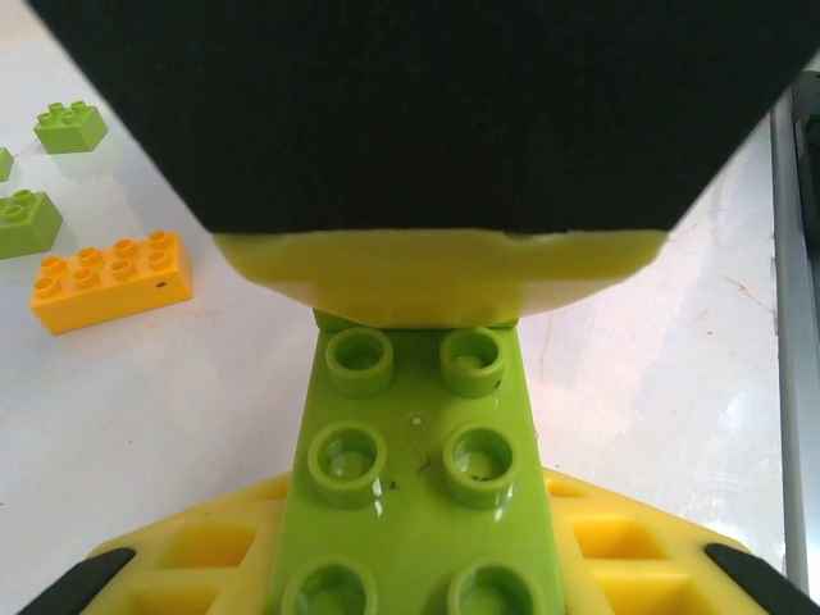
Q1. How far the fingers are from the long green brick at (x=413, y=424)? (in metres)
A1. 0.034

